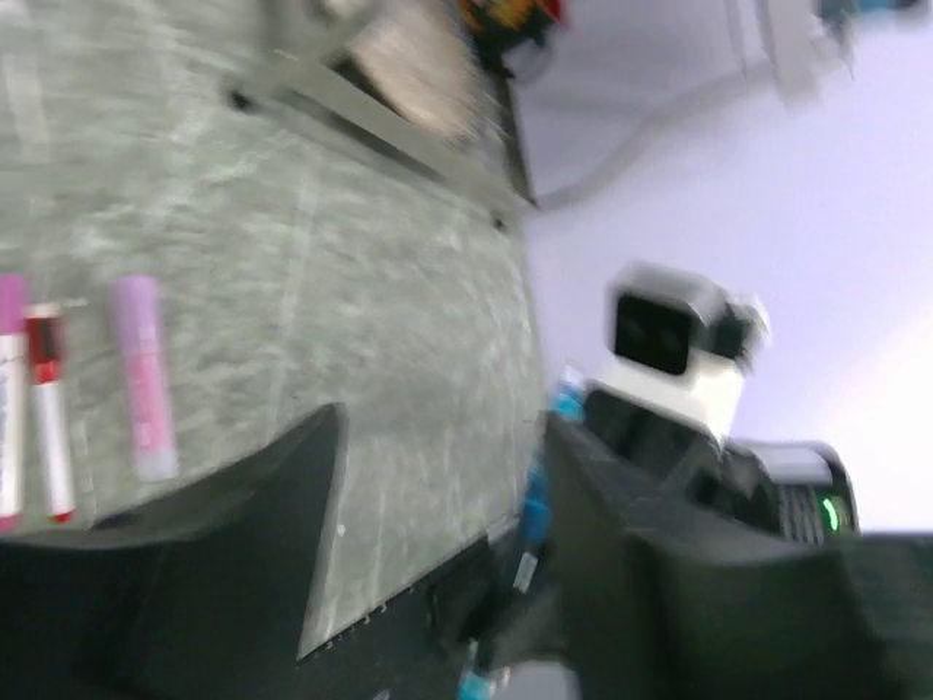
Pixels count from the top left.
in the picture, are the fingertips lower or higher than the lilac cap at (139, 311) Lower.
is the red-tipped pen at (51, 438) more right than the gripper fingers Nope.
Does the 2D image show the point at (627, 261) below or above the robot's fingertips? Above.
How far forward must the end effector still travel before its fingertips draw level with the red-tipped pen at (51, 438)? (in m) 0.065
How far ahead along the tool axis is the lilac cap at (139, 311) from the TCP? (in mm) 138
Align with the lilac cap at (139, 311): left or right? left
